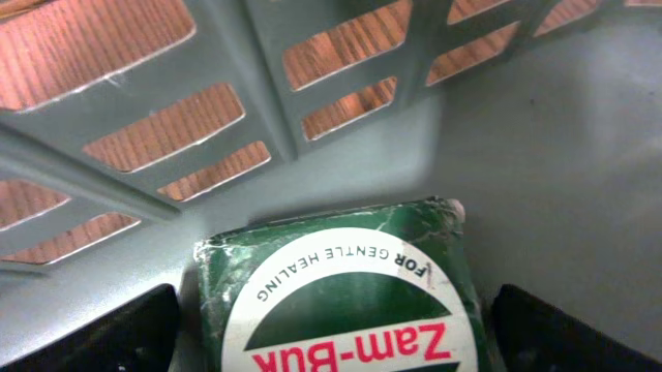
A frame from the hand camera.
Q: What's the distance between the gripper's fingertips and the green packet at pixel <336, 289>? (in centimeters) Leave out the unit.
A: 2.2
